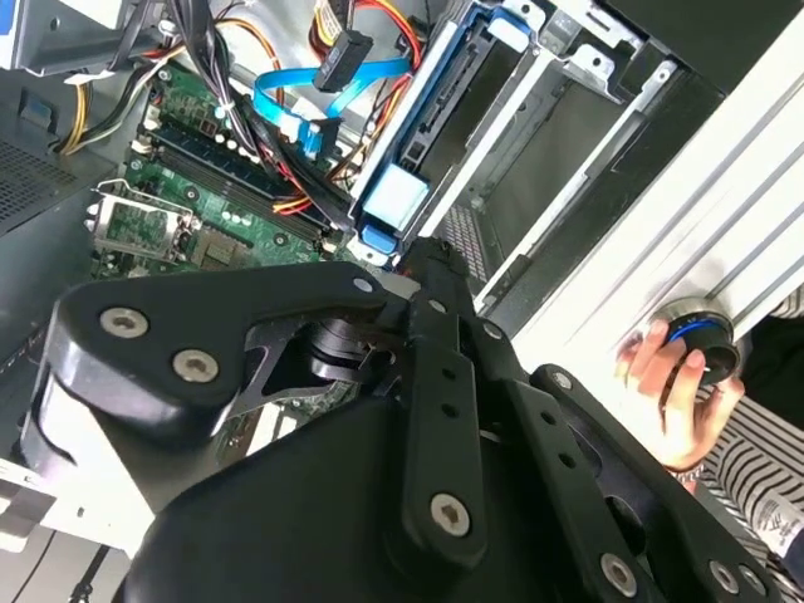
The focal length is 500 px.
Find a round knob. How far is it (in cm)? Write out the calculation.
Pixel: (702, 341)
Edge pixels: (684, 296), (714, 384)
Apparent size = √((714 - 684)² + (384 - 296)²) = 93 px
True size ≈ 7.8 cm
Depth = focal length × true size / apparent size = 500 × 7.8 / 93 = 41.9 cm
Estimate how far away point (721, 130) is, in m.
0.363
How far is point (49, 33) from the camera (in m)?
0.216
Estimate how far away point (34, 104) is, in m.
0.358
